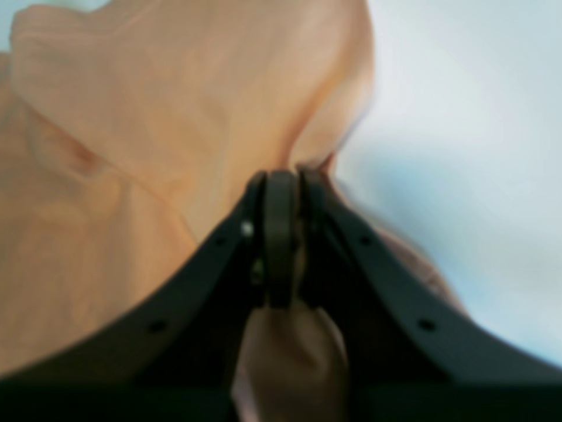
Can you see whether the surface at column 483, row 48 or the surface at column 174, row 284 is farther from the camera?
The farther one is the surface at column 483, row 48.

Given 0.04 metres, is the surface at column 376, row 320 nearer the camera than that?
no

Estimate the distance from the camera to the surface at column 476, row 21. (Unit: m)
I'd estimate 0.131 metres.

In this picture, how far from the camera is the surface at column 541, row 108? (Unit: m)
Roughly 0.118 metres.

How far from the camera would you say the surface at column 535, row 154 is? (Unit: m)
The camera is 0.117 metres from the surface at column 535, row 154.

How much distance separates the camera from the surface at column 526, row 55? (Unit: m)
0.122 metres from the camera.

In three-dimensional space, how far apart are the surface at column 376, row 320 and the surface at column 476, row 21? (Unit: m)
Estimated: 0.137 metres.

